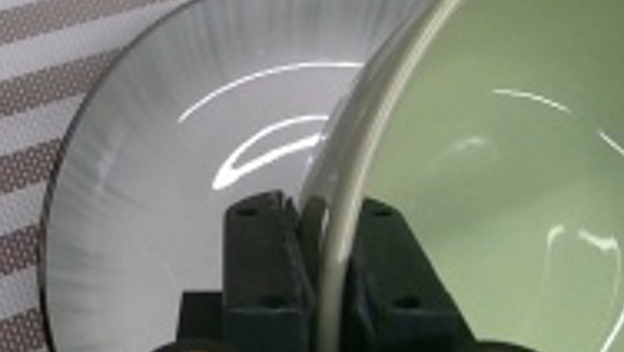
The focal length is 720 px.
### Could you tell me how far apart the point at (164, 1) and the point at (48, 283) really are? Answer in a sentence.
Going straight from the point at (164, 1) to the point at (48, 283) covers 10.9cm.

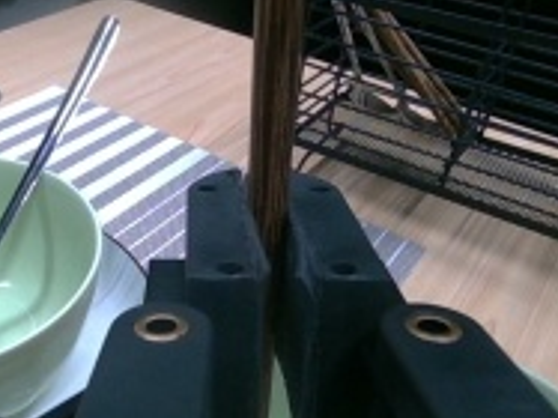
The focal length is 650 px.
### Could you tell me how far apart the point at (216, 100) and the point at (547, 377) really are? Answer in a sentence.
Going straight from the point at (216, 100) to the point at (547, 377) covers 29.7cm.

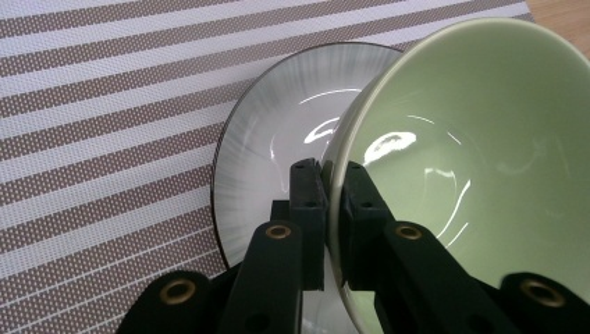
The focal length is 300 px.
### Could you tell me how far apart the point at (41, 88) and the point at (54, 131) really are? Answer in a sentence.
Going straight from the point at (41, 88) to the point at (54, 131) covers 2.6cm.

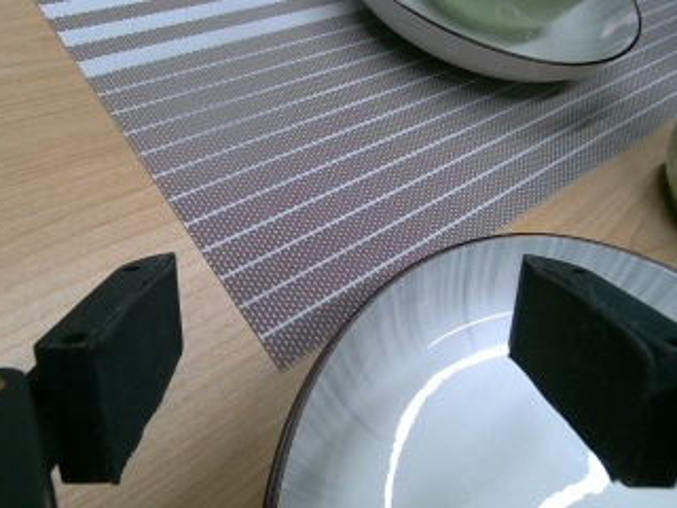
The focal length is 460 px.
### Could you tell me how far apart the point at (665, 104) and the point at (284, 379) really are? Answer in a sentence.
Going straight from the point at (665, 104) to the point at (284, 379) covers 29.0cm.

